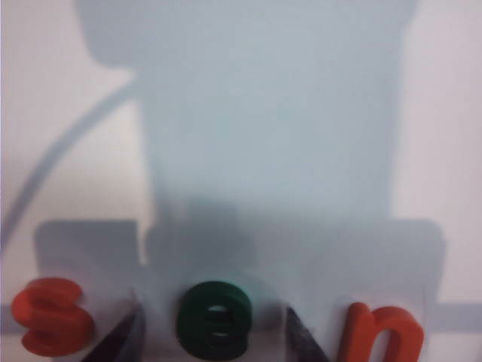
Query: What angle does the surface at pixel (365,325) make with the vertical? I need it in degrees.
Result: 80
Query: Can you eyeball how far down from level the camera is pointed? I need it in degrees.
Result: 75
